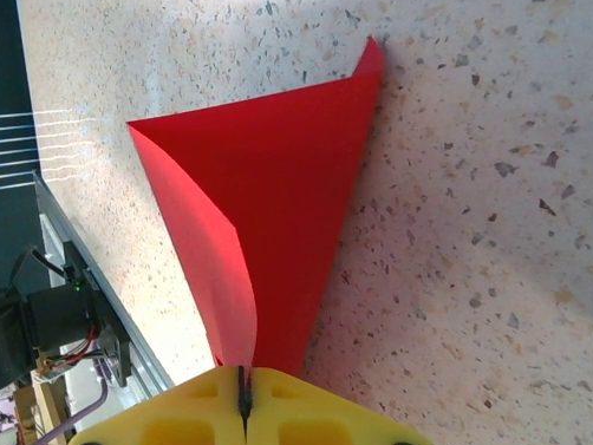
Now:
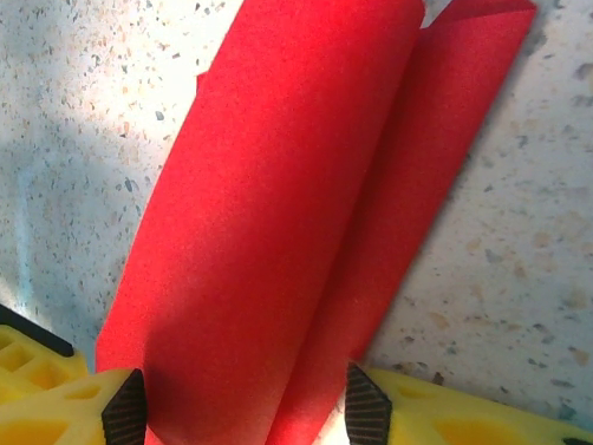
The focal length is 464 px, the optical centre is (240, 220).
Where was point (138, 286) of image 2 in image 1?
moved
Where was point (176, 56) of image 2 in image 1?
out of view
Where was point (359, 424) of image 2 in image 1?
on the gripper
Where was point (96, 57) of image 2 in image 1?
out of view
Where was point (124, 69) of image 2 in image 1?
out of view
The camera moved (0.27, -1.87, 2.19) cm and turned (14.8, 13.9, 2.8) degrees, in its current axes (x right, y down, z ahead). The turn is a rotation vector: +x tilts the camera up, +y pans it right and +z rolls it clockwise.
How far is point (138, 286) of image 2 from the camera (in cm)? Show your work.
Match in image 1: it moved, so can't triangulate
Depth by eye ≈ 8.9 cm
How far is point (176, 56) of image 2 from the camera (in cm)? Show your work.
Match in image 1: out of view, so can't triangulate
Depth by eye ≈ 12.8 cm
